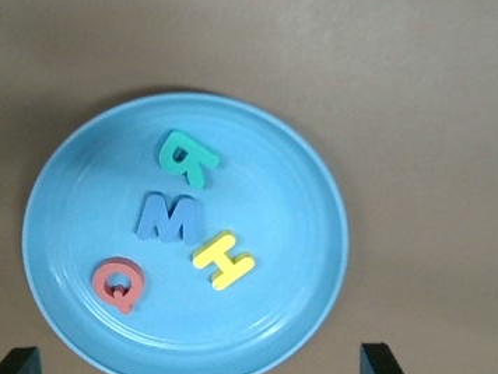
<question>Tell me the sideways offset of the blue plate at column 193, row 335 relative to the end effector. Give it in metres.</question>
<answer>Left 0.017 metres.</answer>
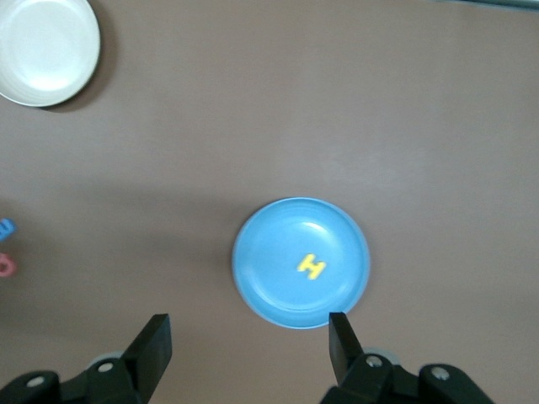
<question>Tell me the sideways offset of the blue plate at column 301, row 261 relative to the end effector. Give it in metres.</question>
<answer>Right 0.060 metres.</answer>
